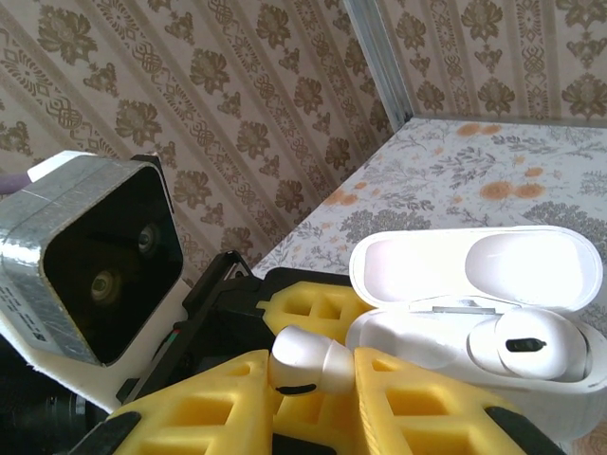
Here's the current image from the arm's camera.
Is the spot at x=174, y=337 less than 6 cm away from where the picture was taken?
nope
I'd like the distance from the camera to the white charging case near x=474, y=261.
9.4 cm
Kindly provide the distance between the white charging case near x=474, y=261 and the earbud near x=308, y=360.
4.9 cm
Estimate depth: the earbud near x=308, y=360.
8.2 cm
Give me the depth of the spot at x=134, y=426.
6.0 cm
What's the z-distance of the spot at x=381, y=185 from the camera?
65.4 cm
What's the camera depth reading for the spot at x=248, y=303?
12.7 cm
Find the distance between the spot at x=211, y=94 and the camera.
61.2 cm
